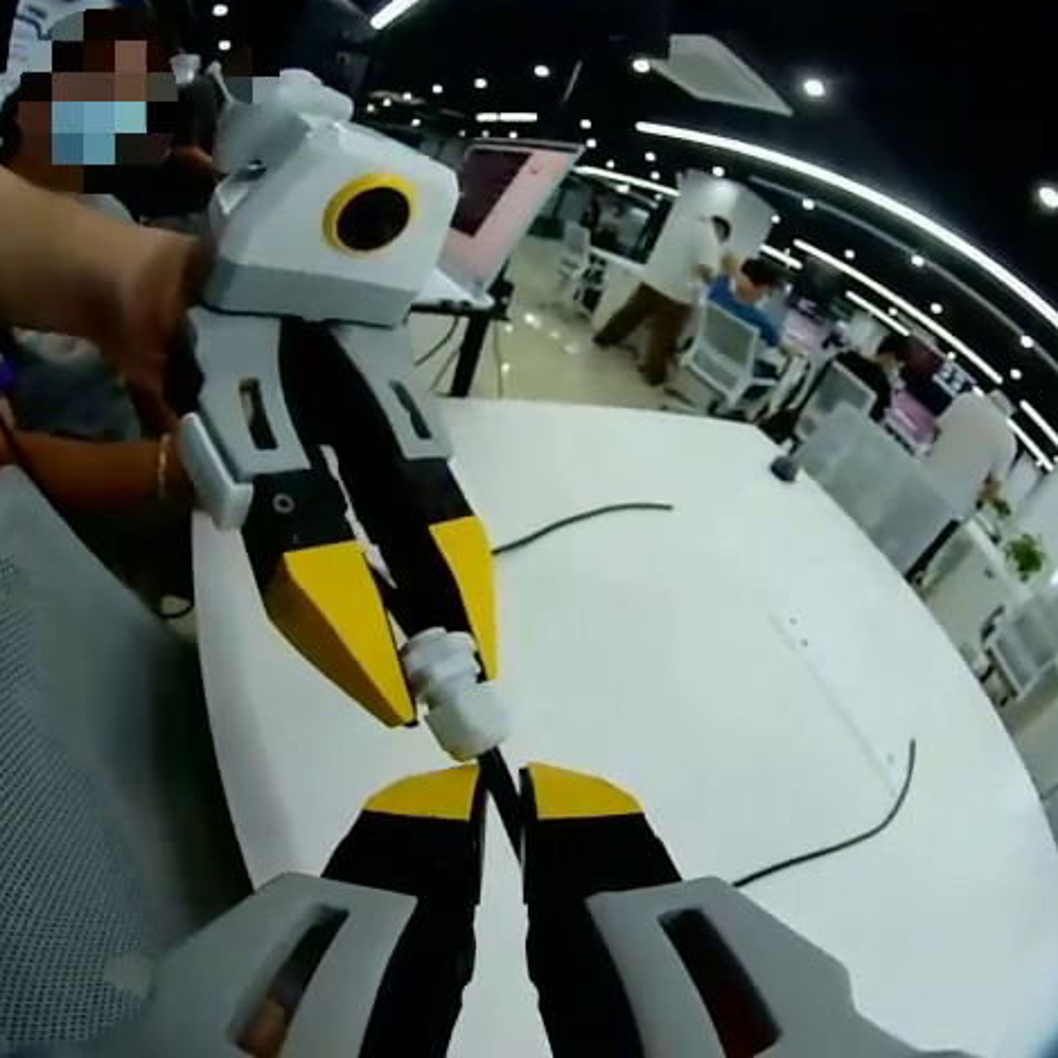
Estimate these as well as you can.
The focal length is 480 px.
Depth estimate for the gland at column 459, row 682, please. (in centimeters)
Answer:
11.0 cm
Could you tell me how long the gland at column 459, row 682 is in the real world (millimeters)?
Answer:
33 mm
